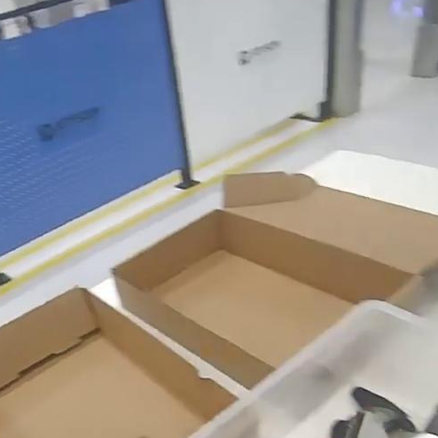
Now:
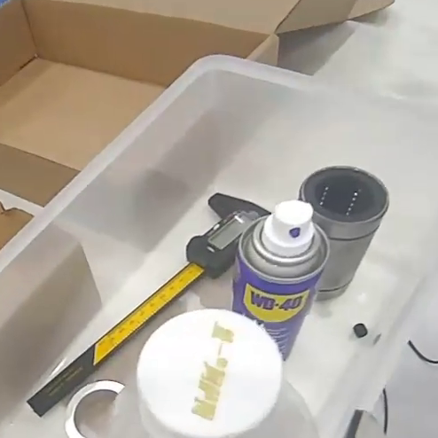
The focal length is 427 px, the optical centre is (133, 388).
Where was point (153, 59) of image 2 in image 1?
[313, 269]
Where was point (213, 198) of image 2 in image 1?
[356, 389]
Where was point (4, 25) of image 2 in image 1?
[203, 226]
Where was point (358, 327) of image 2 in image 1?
out of view
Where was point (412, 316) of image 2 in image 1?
out of view
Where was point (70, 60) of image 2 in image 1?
[246, 255]
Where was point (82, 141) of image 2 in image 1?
[251, 321]
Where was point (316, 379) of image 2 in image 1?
out of view
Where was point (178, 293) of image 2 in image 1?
out of view
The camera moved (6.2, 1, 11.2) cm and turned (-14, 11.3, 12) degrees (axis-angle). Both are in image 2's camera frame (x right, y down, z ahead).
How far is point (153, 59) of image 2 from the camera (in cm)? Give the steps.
Match in image 1: (313, 269)
Lens distortion: too large to triangulate
Estimated depth ~ 42.8 cm
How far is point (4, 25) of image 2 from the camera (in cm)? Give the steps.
Match in image 1: (203, 226)
Lens distortion: too large to triangulate
Estimated depth ~ 46.3 cm
